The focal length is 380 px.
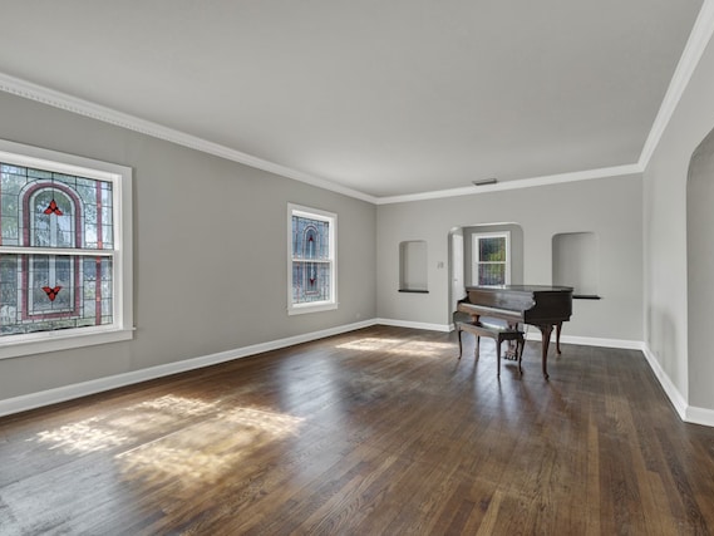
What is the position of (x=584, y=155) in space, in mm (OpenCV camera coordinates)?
(3029, -1506, 4973)

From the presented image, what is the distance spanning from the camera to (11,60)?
2.80m

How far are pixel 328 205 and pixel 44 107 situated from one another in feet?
13.2

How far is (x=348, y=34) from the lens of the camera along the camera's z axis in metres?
2.45

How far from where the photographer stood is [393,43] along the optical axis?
2533 millimetres

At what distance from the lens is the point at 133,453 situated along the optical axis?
2472mm

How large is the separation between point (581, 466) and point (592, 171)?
16.0 ft

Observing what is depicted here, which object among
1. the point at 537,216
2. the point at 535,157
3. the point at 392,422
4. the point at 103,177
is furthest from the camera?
the point at 537,216

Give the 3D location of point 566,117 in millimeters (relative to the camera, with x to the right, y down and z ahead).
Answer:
(2113, -1517, 3761)

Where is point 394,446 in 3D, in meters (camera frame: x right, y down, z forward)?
(0.26, 1.22, 2.56)

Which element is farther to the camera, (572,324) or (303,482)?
(572,324)

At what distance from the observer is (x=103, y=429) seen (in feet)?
9.29

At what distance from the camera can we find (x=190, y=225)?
445 cm

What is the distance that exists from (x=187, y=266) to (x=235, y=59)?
2501 millimetres

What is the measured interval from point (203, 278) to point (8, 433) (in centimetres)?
223

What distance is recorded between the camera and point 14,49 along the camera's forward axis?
2.65 metres

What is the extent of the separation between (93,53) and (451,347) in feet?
17.2

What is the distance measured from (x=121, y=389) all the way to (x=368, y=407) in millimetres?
2479

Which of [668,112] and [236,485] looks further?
[668,112]

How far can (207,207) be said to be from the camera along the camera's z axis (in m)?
4.64

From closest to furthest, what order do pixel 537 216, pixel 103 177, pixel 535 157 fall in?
pixel 103 177 < pixel 535 157 < pixel 537 216

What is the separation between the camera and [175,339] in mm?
4304
